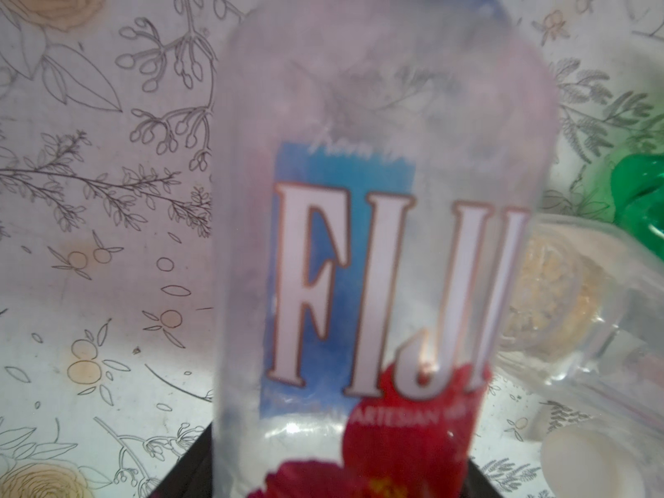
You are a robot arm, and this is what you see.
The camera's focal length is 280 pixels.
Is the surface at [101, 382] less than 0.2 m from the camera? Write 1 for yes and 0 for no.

1

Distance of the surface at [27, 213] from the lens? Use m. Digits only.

0.101

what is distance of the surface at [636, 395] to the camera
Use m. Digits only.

0.097

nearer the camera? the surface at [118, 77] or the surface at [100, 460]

surface at [118, 77]

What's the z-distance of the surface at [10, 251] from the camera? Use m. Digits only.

0.102

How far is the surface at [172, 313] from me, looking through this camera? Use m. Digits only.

0.118

